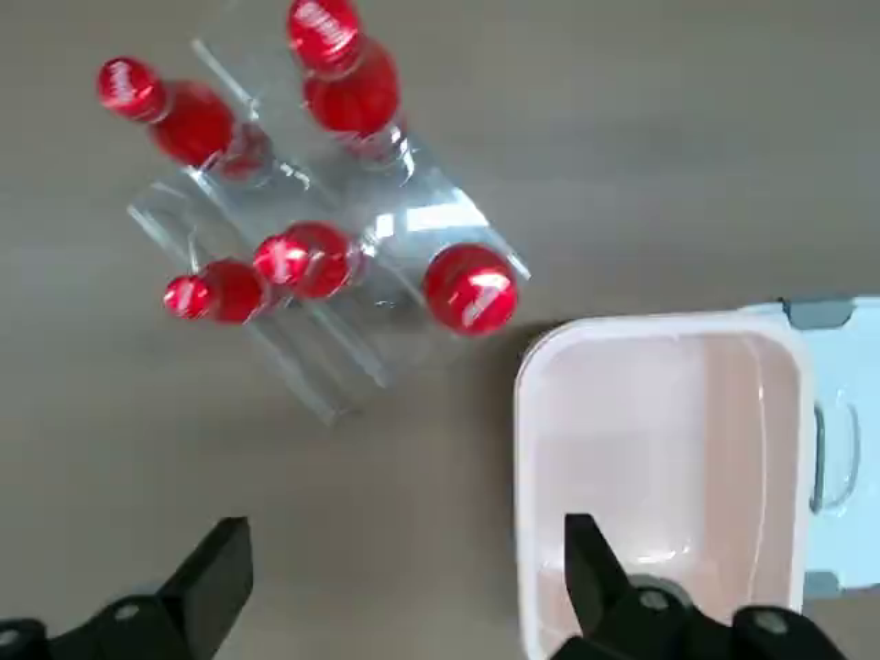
Question: tcp to the pink basket at column 530, row 373 along the approach axis, how far
Answer: I'd say 26 cm.

Question: How far to the side of the end effector does the pink basket at column 530, row 373 lie?
Answer: About 8 cm right, I think.

